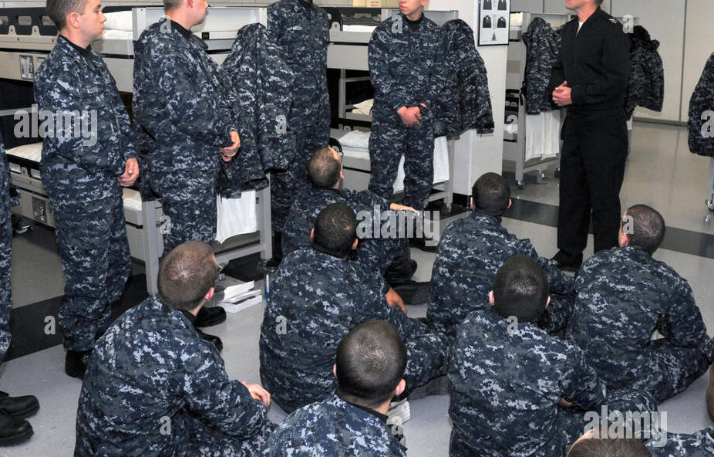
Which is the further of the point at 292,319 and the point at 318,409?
the point at 292,319

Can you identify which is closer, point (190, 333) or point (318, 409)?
point (318, 409)

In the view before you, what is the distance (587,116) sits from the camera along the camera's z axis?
4369mm

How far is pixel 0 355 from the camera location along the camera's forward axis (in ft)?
9.86

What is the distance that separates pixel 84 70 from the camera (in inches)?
128

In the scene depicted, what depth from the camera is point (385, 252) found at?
3883mm

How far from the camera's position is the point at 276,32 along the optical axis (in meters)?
5.04

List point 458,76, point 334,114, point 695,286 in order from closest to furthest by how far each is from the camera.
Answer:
point 695,286 → point 458,76 → point 334,114

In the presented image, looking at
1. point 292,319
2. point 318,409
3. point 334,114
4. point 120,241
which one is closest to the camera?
point 318,409

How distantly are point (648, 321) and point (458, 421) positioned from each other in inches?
34.6

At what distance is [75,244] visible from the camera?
10.9 feet

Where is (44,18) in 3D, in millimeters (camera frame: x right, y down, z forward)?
(-2832, -1902, 7123)

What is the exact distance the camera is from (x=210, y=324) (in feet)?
13.0

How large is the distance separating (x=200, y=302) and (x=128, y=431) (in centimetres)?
43

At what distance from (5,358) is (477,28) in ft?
13.2

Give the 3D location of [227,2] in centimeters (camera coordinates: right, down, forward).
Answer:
(-149, -262, 901)

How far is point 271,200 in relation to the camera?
5083 millimetres

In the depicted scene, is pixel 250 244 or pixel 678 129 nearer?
pixel 250 244

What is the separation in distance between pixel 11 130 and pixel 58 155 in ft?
11.4

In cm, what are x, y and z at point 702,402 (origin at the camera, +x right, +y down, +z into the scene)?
(148, 74, 313)

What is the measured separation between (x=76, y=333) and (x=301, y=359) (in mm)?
1204

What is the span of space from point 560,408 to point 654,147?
6.82 m

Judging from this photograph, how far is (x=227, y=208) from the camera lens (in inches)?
176
